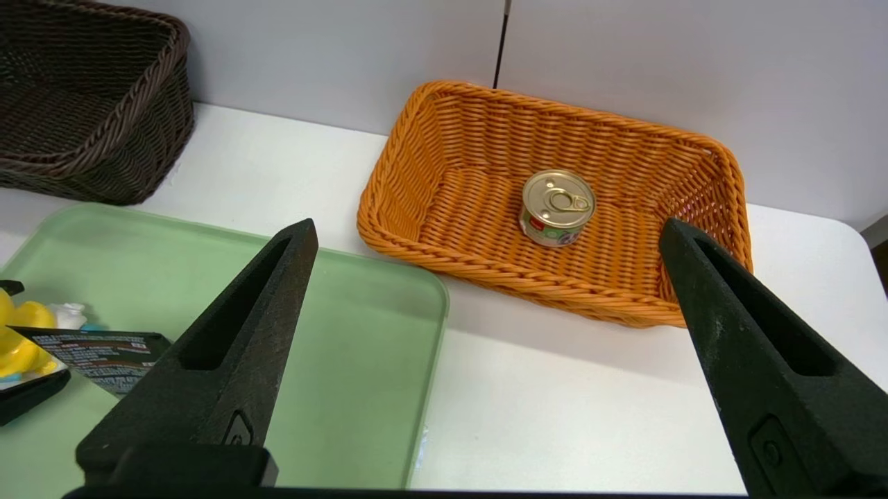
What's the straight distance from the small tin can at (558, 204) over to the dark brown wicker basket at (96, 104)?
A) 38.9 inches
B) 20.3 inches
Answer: B
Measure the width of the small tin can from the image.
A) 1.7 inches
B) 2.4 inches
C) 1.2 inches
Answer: B
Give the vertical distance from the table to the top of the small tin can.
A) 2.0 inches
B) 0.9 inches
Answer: A
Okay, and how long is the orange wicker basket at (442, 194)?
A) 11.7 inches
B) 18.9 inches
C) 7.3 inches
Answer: A
